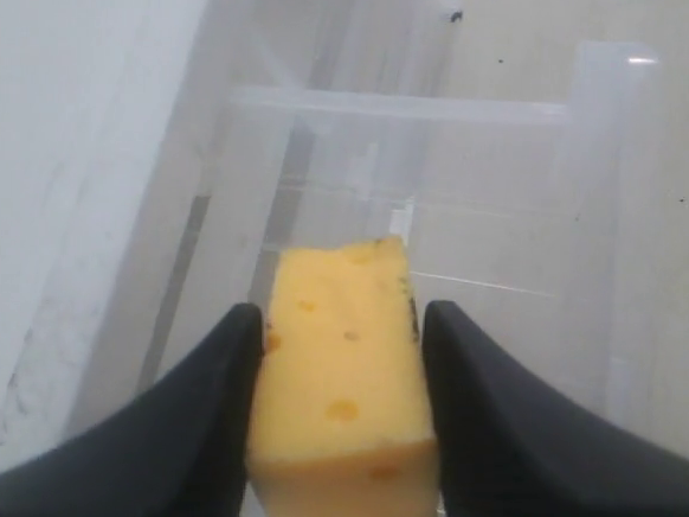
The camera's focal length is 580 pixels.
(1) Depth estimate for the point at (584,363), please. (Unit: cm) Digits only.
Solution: 30.8
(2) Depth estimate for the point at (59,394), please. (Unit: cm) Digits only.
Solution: 12.4
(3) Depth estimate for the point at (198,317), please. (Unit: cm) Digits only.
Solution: 18.6
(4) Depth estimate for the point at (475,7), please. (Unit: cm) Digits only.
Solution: 39.9
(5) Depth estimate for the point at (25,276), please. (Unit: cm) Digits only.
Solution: 14.3
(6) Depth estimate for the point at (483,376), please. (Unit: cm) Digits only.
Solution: 9.3
